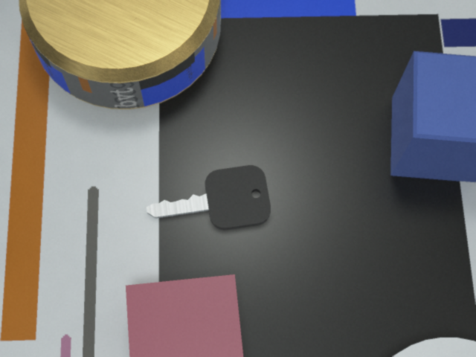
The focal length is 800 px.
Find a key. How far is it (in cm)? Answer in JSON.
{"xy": [225, 199], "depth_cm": 33.7}
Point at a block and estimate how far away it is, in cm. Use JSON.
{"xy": [435, 118], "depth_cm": 30.4}
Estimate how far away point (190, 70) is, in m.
0.34
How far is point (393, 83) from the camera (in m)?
0.36
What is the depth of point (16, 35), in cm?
36.5
